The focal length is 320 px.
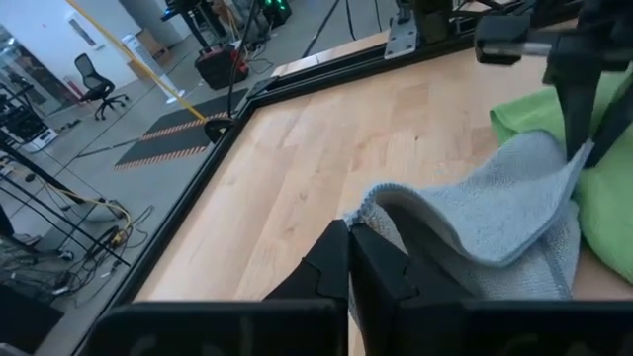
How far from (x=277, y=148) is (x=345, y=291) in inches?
18.03

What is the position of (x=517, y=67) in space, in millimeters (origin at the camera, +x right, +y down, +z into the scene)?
(247, -140, 394)

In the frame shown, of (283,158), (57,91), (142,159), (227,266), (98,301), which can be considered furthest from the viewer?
(57,91)

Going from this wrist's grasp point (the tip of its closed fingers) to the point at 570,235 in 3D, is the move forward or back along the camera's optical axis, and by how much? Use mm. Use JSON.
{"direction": "forward", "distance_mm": 106}

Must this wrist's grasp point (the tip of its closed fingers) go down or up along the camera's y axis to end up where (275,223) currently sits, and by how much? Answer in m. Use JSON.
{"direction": "down", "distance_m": 0.033}

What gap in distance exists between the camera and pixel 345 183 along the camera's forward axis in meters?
0.379

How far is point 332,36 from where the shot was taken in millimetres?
3361

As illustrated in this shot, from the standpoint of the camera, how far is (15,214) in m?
3.087

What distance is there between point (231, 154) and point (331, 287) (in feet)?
1.732

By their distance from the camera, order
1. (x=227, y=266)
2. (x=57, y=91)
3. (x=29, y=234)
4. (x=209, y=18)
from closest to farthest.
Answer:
(x=227, y=266) < (x=29, y=234) < (x=209, y=18) < (x=57, y=91)

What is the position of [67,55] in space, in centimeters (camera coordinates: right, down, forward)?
(-364.8, -181.3, 459.2)

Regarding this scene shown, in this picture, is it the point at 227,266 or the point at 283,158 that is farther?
the point at 283,158

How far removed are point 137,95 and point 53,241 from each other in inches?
121.77

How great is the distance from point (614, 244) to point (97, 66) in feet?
20.034

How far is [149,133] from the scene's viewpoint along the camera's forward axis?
12.094 feet

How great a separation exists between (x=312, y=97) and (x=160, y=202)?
222.5cm

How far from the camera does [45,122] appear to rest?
458.1 centimetres

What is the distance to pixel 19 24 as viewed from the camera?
13.837 ft

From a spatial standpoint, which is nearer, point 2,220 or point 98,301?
point 98,301

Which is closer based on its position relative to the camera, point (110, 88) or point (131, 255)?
point (131, 255)

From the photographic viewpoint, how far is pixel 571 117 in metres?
0.230

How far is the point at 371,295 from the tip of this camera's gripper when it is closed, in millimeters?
35

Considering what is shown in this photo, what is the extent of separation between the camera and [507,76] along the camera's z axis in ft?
1.280

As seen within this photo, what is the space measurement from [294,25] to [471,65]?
435.6cm

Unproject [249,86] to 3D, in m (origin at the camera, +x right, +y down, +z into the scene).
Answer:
(-0.730, -0.993, 3.368)

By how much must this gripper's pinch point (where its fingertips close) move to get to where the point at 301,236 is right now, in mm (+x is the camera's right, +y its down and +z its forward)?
(-30, 42, 240)

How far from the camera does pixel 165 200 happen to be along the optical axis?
2.418 meters
